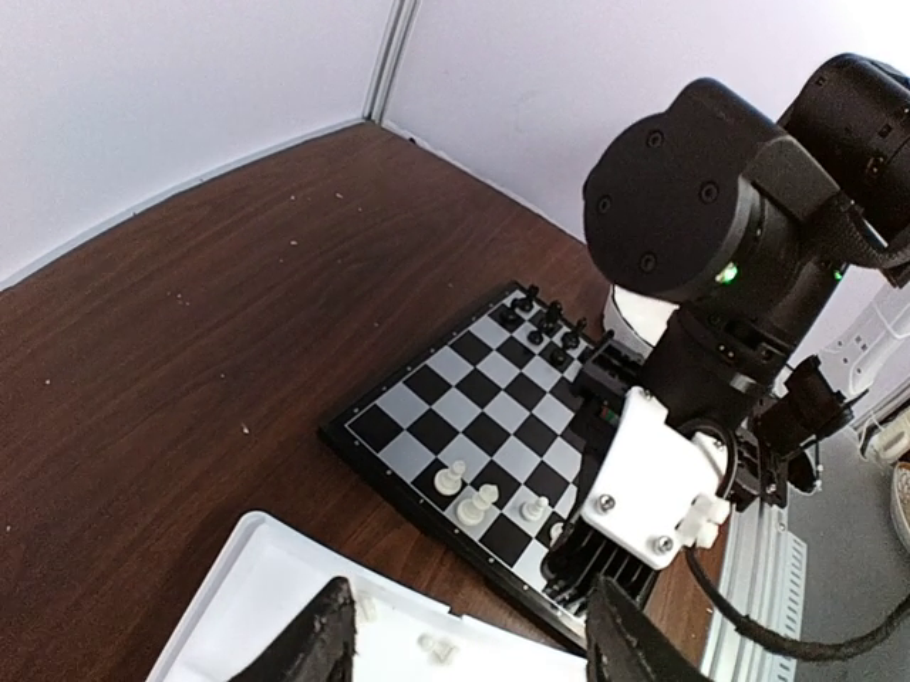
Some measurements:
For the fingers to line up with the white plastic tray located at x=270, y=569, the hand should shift thirteen centimetres to the left.
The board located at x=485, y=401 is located thirty-one centimetres from the end effector's fingertips.
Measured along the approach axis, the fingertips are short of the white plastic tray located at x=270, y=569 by twelve centimetres.
